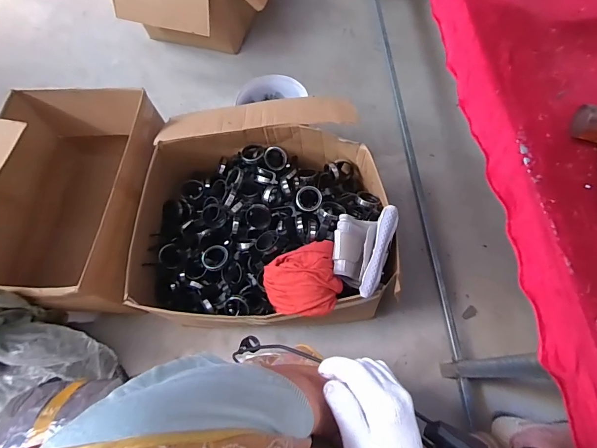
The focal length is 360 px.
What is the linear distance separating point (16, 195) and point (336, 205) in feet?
3.283

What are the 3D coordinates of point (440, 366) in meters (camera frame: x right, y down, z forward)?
(0.462, 0.462, 1.129)

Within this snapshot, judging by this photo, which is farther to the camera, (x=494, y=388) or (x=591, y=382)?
(x=494, y=388)

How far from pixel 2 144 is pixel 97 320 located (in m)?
0.618

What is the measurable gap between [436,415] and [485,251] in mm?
599

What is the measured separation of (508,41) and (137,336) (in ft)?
4.286

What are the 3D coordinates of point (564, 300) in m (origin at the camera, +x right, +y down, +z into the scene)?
(0.384, 0.109, 0.489)

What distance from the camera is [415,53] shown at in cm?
167.9

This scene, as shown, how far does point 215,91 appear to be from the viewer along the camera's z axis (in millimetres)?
1716

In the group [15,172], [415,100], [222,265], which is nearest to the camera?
[222,265]

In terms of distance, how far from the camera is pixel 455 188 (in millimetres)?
1381

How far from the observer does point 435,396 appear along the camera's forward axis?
1102 millimetres

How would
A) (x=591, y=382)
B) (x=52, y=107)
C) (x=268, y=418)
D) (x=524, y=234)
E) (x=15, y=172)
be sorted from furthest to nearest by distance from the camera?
(x=52, y=107) > (x=15, y=172) > (x=524, y=234) > (x=591, y=382) > (x=268, y=418)

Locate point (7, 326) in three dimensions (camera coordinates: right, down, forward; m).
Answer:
(-0.790, 0.281, 1.033)

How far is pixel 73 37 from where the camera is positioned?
1.811 meters

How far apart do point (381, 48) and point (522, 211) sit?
1.173 m

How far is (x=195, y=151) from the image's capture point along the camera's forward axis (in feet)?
3.961

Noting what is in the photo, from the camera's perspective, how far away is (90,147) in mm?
1509

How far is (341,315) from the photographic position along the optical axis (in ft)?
3.882

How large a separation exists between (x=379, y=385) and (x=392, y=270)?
1.855ft

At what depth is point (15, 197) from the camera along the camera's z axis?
1.174 metres

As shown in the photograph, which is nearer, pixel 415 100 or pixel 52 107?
pixel 52 107

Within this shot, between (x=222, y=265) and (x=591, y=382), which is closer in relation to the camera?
(x=591, y=382)
